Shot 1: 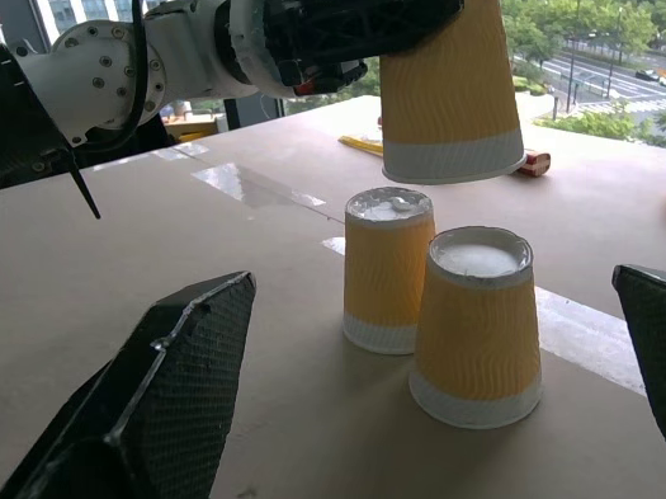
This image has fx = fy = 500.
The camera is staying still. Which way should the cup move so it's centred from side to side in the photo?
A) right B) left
B) left
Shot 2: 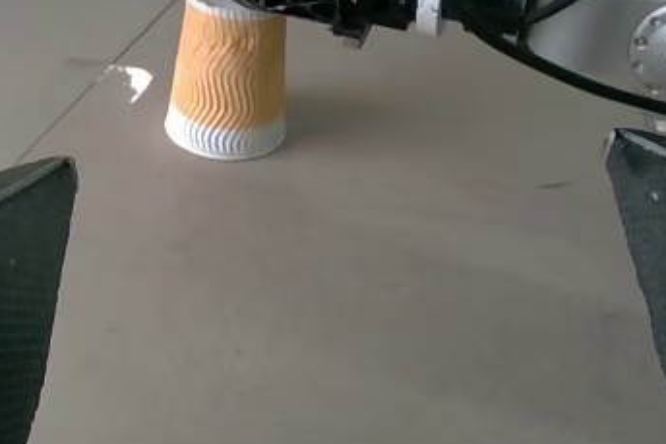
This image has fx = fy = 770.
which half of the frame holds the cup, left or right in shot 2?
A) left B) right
A) left
